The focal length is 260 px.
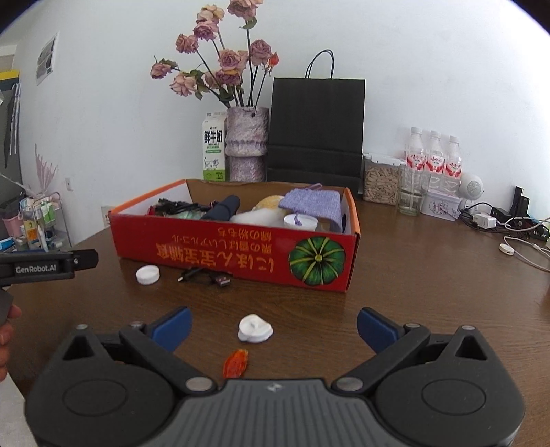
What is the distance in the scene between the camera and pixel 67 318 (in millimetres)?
207

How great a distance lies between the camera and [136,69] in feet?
2.523

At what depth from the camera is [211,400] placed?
0.159 feet

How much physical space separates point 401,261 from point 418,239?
0.113 meters

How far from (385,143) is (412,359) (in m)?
0.733

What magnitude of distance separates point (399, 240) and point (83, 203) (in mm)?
1590

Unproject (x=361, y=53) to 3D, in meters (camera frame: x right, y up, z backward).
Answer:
(0.253, 0.571, -0.557)

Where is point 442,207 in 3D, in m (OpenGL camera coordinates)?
(0.430, 0.104, -0.550)

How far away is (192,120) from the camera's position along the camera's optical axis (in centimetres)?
80.9

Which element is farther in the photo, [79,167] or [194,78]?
[79,167]

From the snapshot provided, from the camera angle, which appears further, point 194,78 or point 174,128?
point 174,128

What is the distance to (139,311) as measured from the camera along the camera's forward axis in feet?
0.772

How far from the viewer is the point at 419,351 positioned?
0.237 ft

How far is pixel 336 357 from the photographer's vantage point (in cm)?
19.5

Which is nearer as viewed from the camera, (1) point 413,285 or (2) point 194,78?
(1) point 413,285

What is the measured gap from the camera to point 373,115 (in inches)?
24.87

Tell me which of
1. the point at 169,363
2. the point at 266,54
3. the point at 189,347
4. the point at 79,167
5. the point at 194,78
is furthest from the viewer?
the point at 79,167

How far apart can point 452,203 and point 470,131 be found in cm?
27.0

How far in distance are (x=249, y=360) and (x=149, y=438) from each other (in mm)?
166

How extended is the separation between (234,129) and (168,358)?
0.704m

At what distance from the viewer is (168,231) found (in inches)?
11.24

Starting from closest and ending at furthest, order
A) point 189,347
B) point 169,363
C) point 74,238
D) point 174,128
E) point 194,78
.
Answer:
point 169,363, point 189,347, point 194,78, point 174,128, point 74,238

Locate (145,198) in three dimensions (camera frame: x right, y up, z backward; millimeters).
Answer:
(-214, 82, -379)
